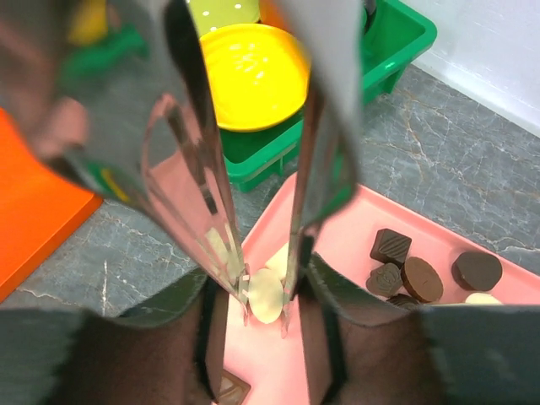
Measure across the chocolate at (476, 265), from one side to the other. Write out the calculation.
True span ≈ 3.0 cm
Edges: (476, 251), (476, 290)
Apparent span = 290 - 251 = 39 px
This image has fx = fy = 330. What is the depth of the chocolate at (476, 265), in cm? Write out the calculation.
Depth = focal length × true span / apparent span = 330 × 3.0 / 39 = 25.4 cm
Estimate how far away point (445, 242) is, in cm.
27.6
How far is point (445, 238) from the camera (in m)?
0.28
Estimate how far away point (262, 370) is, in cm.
24.4
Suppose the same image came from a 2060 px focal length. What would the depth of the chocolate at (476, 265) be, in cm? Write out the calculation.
Depth = focal length × true span / apparent span = 2060 × 3.0 / 39 = 158.5 cm
